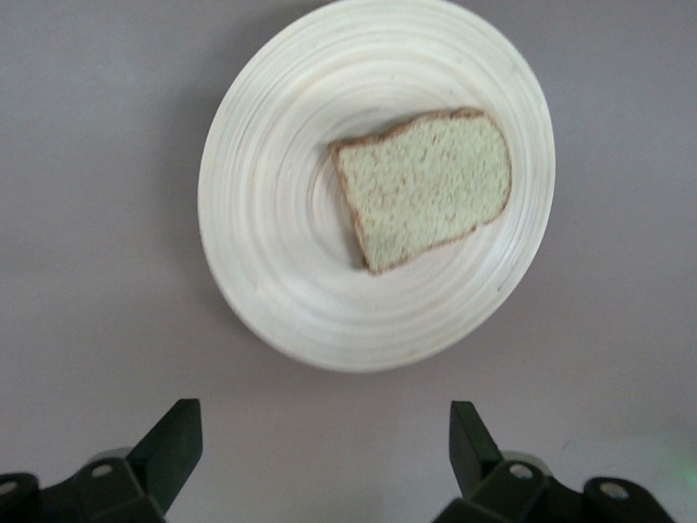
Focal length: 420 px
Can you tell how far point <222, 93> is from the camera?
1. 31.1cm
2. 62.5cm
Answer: 1.
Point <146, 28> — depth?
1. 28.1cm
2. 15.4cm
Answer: 1.
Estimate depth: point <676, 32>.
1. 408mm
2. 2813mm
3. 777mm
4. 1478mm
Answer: 1.
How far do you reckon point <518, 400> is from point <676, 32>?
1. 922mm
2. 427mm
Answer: 2.
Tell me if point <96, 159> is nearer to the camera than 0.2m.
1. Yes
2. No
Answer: 2.
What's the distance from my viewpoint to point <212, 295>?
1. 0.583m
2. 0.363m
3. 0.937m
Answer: 2.
